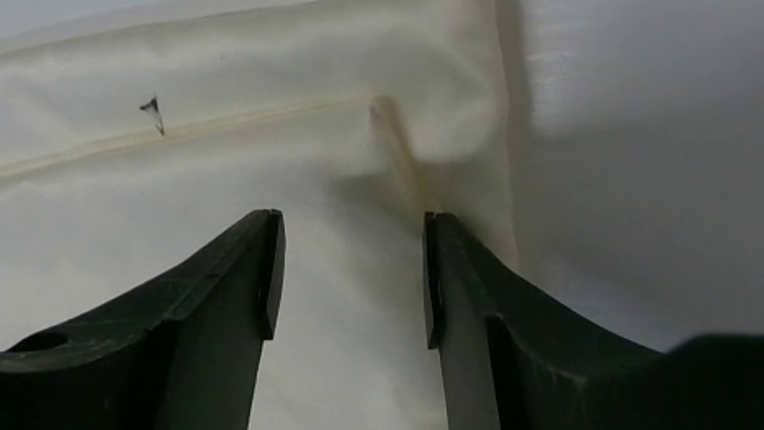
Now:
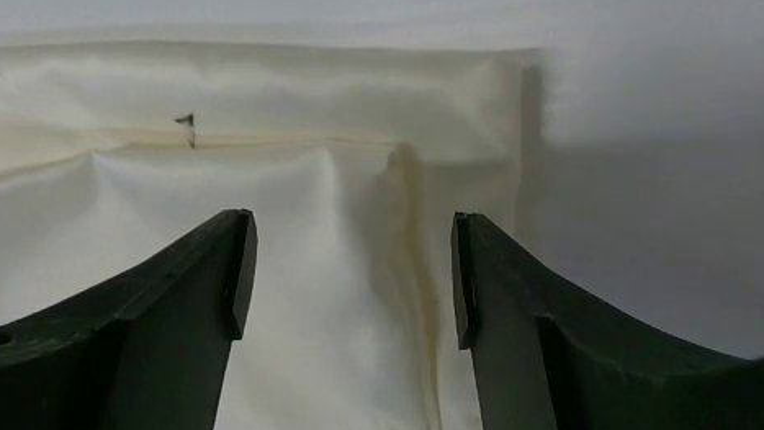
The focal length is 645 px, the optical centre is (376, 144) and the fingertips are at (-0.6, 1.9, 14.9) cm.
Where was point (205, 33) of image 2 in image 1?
[160, 10]
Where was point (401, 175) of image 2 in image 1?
[386, 133]
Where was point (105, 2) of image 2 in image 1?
out of view
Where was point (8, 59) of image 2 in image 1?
out of view
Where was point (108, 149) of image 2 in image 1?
[77, 148]
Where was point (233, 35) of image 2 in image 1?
[189, 7]
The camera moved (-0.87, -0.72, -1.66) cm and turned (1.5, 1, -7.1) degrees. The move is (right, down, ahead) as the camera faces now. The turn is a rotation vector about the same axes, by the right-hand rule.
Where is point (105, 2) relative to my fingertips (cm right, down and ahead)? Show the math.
In image 1: out of view, so can't triangulate
Depth by eye ≈ 24.4 cm
Right of the camera = (x - centre x) · depth / focal length = (105 - 376) · 24.4 / 645 = -10.3 cm
Down from the camera = (y - centre y) · depth / focal length = (2 - 144) · 24.4 / 645 = -5.4 cm
From the fingertips = (right, down, depth) - fingertips = (-10.3, -5.4, 24.4) - (-0.6, 1.9, 14.9) = (-9.7, -7.3, 9.5) cm
Would the fingertips close on that exact spot? no
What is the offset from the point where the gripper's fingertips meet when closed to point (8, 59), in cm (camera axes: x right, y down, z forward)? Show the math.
In image 1: out of view, so can't triangulate
Depth by eye ≈ 27.5 cm
Right of the camera ≈ -15.9 cm
Down from the camera ≈ -3.6 cm
From the fingertips = (right, down, depth) - fingertips = (-15.9, -3.6, 27.5) - (-0.6, 1.9, 14.9) = (-15.3, -5.5, 12.6) cm
Would the fingertips close on that exact spot? no
